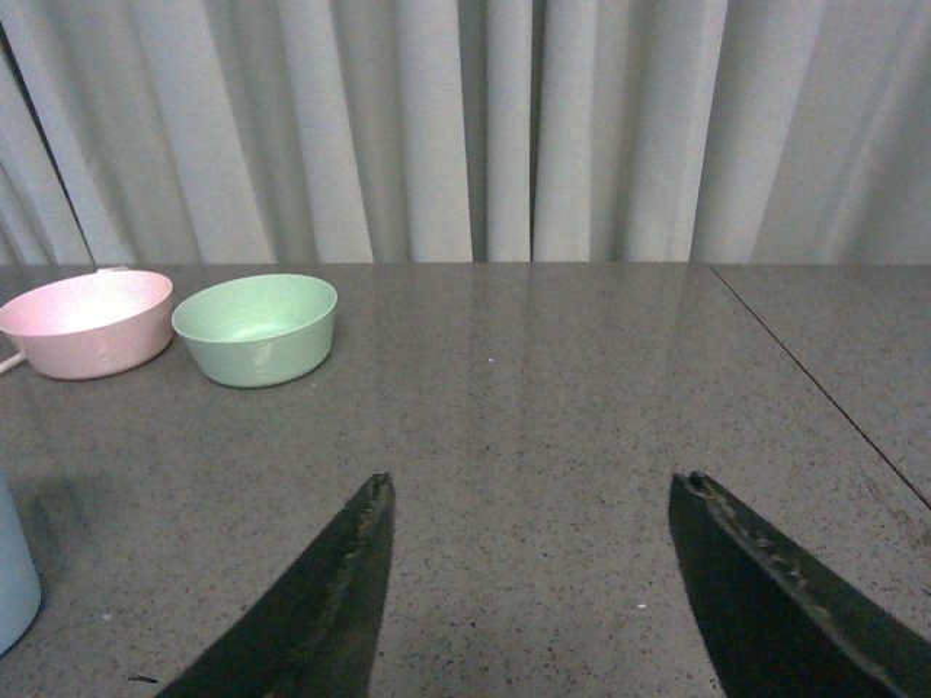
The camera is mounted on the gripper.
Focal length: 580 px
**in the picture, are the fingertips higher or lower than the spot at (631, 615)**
higher

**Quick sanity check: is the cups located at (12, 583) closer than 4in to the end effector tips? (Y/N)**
N

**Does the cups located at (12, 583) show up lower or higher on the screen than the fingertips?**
lower

